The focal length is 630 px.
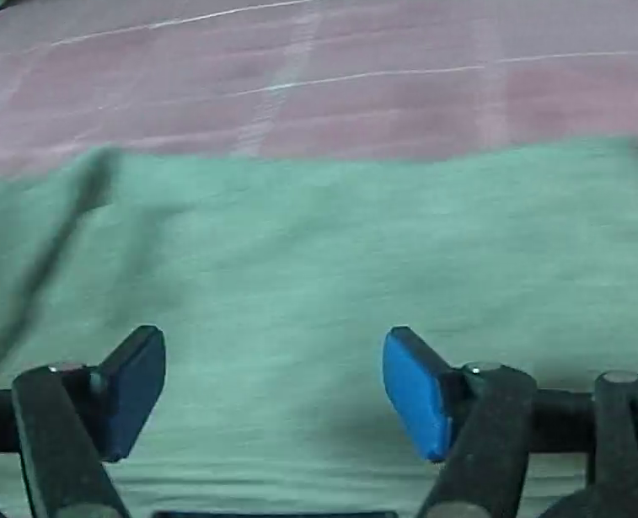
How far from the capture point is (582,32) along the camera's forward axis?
0.435 meters

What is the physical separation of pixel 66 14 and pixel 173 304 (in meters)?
0.640

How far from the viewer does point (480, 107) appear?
0.384 m

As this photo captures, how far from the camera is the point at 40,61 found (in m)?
0.639

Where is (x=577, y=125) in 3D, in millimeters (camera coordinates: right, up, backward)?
(155, 77, -348)

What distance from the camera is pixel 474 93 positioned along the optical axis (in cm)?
40.0

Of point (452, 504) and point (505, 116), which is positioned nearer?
point (452, 504)

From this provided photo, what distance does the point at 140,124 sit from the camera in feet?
1.545

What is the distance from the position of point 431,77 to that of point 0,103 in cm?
43.5

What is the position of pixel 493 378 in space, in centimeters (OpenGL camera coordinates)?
(2.7, -1.9, -9.6)

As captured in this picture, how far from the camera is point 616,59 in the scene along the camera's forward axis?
0.397m

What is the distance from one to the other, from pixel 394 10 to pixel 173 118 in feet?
0.732

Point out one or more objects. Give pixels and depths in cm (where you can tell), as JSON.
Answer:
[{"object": "pants", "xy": [334, 278]}, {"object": "pink checked bedspread", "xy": [460, 25], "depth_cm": 48.2}]

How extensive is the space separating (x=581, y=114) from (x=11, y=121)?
0.492 m

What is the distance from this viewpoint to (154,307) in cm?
28.3

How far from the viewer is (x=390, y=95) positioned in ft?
1.380
